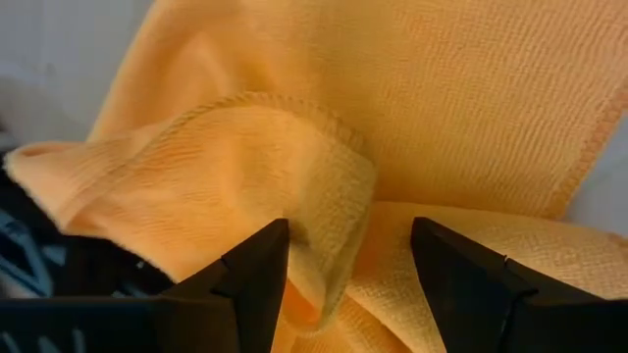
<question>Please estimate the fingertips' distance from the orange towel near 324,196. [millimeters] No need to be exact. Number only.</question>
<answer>17</answer>
